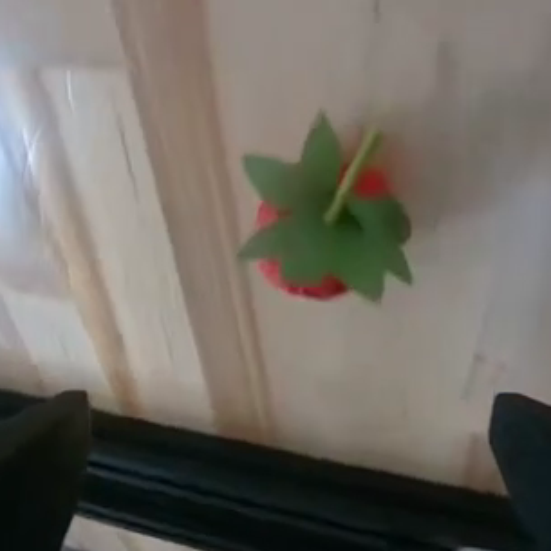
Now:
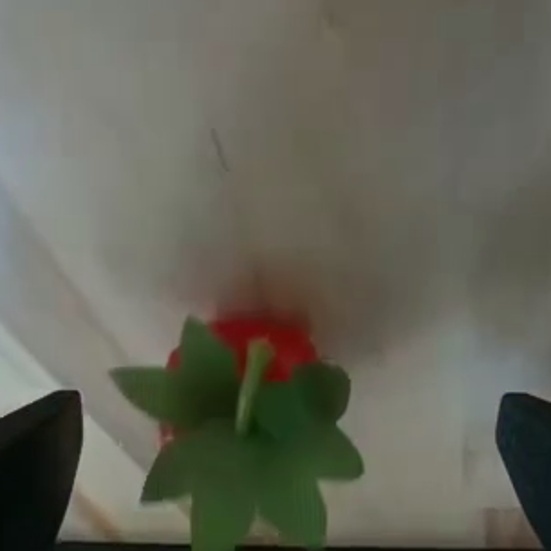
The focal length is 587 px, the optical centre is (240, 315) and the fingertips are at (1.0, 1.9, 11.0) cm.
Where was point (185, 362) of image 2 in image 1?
[305, 155]
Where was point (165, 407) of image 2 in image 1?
[276, 192]
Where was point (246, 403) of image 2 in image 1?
[345, 188]
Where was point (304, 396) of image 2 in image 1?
[380, 216]
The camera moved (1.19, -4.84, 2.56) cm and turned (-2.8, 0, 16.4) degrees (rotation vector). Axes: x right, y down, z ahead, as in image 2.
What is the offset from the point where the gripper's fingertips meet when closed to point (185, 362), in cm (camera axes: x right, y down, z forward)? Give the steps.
Same point in image 1: (305, 155)
Lens distortion: small
Corrected for the turn = (305, 155) rotated by (2.8, 0, -16.4) degrees = (253, 112)
Shift in y = 112 - 362 = -250 px
Pixels from centre = 112 - 315 = -203 px
Depth = (focal length × move down - pixels from centre × move ahead) / shift = (587 × (-4.84) - (-203) × 2.56) / (-250) = (-2841.08 - (-519.68)) / (-250) = -2321.4 / (-250) = 9.3 cm
Right of the camera = (x - centre x) × depth / focal length = (185 - 240) × 9.3 / 587 = -0.9 cm
Down from the camera = (y - centre y) × depth / focal length = (362 - 315) × 9.3 / 587 = 0.7 cm
Offset = (right, down, depth) - fingertips = (-0.9, 0.7, 9.3) - (1.0, 1.9, 11.0) = (-1.9, -1.2, -1.7) cm
If I closed now, would that point be between the fingertips? maybe
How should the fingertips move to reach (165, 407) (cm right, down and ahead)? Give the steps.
Same point in image 1: (276, 192)
Lens distortion: small
Corrected for the turn = (276, 192) rotated by (2.8, 0, -16.4) degrees = (236, 157)
Shift in y = 157 - 407 = -250 px
Pixels from centre = 157 - 315 = -158 px
Depth = (focal length × move down - pixels from centre × move ahead) / shift = (587 × (-4.84) - (-158) × 2.56) / (-250) = (-2841.08 - (-404.48)) / (-250) = -2436.6 / (-250) = 9.7 cm
Right of the camera = (x - centre x) × depth / focal length = (165 - 240) × 9.7 / 587 = -1.2 cm
Down from the camera = (y - centre y) × depth / focal length = (407 - 315) × 9.7 / 587 = 1.5 cm
Offset = (right, down, depth) - fingertips = (-1.2, 1.5, 9.7) - (1.0, 1.9, 11.0) = (-2.2, -0.4, -1.3) cm
If I closed now, would that point be between the fingertips? maybe
